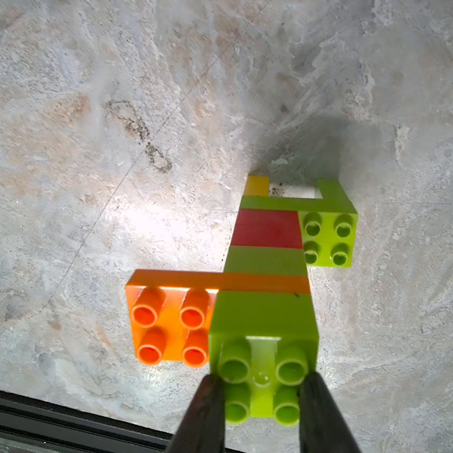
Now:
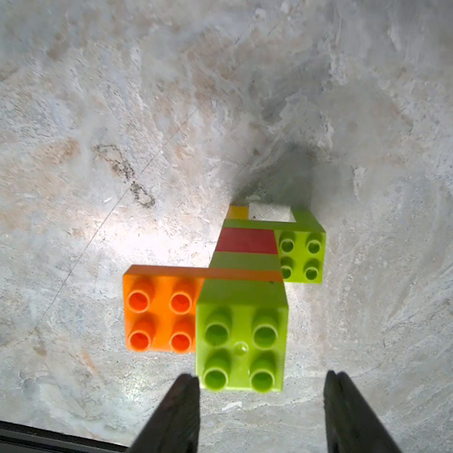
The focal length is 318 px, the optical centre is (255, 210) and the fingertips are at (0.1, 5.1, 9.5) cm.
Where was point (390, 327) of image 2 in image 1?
[429, 312]
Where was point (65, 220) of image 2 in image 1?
[77, 185]
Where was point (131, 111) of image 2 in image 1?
[145, 61]
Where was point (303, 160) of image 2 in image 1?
[338, 118]
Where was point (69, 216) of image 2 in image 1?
[81, 181]
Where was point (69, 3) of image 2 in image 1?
out of view
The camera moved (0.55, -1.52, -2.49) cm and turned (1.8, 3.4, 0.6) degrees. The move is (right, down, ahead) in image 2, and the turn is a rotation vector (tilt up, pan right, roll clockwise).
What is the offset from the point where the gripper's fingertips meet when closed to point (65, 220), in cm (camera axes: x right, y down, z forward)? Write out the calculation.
Same point in image 1: (77, 185)
Lens distortion: small, but non-square pixels can throw off triangulation
Estimated depth ≈ 24.4 cm
Right of the camera = (x − centre x) × depth ÷ focal length = (65 − 255) × 24.4 ÷ 318 = -14.6 cm
Down from the camera = (y − centre y) × depth ÷ focal length = (220 − 210) × 24.4 ÷ 318 = 0.8 cm
Offset = (right, down, depth) − fingertips = (-14.6, 0.8, 24.4) − (0.1, 5.1, 9.5) = (-14.7, -4.3, 14.9) cm
Is that point where the fingertips would close? no
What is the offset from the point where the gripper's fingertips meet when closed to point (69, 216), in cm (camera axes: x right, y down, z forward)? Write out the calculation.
Same point in image 1: (81, 181)
Lens distortion: small, but non-square pixels can throw off triangulation
Estimated depth ≈ 24.3 cm
Right of the camera = (x − centre x) × depth ÷ focal length = (69 − 255) × 24.3 ÷ 318 = -14.2 cm
Down from the camera = (y − centre y) × depth ÷ focal length = (216 − 210) × 24.3 ÷ 318 = 0.5 cm
Offset = (right, down, depth) − fingertips = (-14.2, 0.5, 24.3) − (0.1, 5.1, 9.5) = (-14.3, -4.6, 14.8) cm
Is that point where the fingertips would close? no
